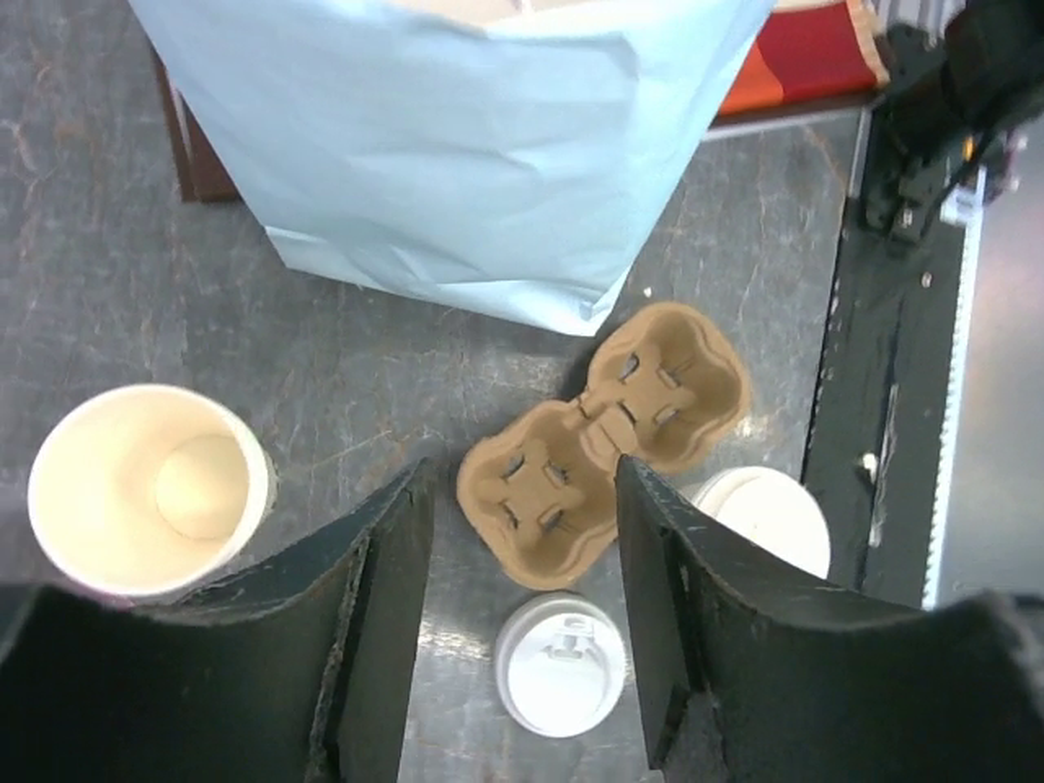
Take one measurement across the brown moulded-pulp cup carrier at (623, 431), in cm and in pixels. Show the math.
True span ≈ 21.1 cm
Edge pixels: (487, 544), (729, 346)
Apparent span = √((729 − 487)² + (544 − 346)²) = 313 px
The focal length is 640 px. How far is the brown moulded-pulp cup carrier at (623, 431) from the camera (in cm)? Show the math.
Depth = focal length × true span / apparent span = 640 × 21.1 / 313 = 43.1 cm
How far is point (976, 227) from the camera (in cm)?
55.0
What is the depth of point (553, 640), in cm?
41.4
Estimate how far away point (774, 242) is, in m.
0.512
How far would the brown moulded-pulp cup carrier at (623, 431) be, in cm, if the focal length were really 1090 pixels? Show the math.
Depth = focal length × true span / apparent span = 1090 × 21.1 / 313 = 73.5 cm
